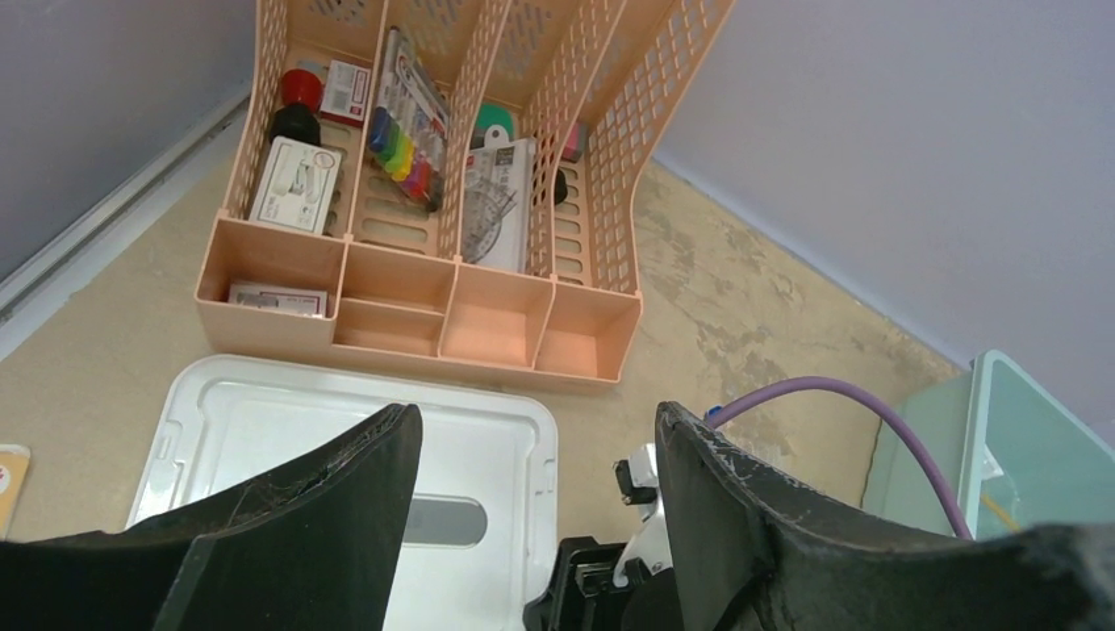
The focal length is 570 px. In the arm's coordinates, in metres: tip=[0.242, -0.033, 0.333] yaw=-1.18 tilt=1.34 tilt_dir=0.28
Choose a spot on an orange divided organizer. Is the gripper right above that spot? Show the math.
Orange divided organizer: at (591, 62)
Going straight down, the gripper lands at: (376, 541)
Gap right in the image ≈ 0.092 m
Gap up in the image ≈ 0.346 m
Image right, in the arm's axes = (cos(yaw), sin(yaw)) = (cos(-1.18), sin(-1.18)) = (0.381, -0.925)
Image up, in the arm's axes = (-sin(yaw), cos(yaw)) = (0.925, 0.381)
Move = gap right × image right + gap up × image up = 0.092 × (0.381, -0.925) + 0.346 × (0.925, 0.381) = (0.355, 0.047) m
Target = tip + move = (0.242, -0.033) + (0.355, 0.047) = (0.597, 0.014) m
Distance to move = √(0.355² + 0.047²) = 0.358 m
Lined up (within 0.02 m)? 0.358 ≥ 0.02, so no
